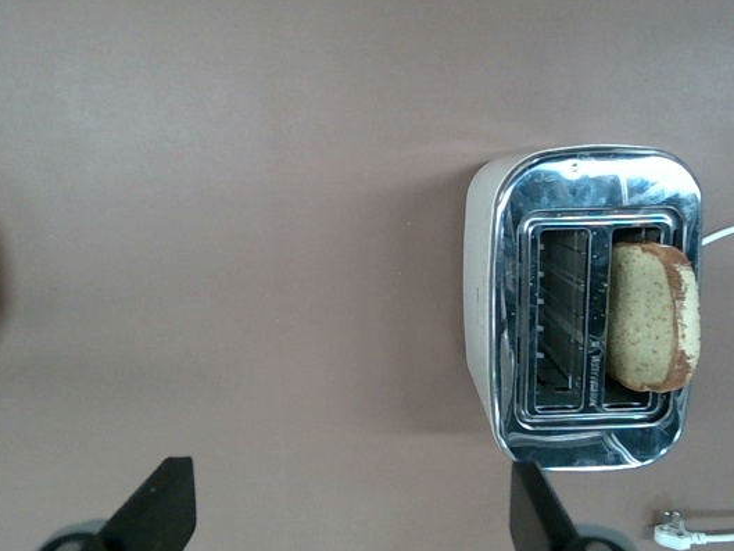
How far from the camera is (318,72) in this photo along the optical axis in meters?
0.528

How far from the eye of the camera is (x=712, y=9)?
0.502 metres

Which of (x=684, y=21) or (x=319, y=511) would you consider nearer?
(x=684, y=21)

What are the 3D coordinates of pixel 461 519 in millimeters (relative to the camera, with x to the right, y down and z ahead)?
(110, 283, 614)

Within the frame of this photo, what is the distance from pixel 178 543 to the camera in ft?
0.466

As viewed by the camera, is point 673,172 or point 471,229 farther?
point 471,229

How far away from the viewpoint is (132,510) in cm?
12.2

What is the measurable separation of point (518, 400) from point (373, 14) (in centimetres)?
38.1

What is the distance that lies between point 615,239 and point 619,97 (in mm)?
205

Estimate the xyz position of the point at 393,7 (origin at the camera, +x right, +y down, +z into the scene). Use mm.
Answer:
(26, -258, 514)

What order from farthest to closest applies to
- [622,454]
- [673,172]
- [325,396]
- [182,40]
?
[325,396], [182,40], [622,454], [673,172]

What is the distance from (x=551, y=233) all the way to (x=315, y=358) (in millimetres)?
290

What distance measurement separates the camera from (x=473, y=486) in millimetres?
606

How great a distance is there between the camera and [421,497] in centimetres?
61.1

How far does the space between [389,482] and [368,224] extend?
0.965ft

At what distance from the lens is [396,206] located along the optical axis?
549mm

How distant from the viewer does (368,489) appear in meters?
0.611

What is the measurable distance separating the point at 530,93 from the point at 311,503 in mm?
504

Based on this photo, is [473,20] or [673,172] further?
[473,20]

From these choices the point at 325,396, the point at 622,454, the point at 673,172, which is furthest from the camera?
the point at 325,396

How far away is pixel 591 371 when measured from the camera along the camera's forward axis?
1.293 ft

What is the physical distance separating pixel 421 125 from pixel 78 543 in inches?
18.99

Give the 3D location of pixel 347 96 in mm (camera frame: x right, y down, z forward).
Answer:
(-19, -177, 531)
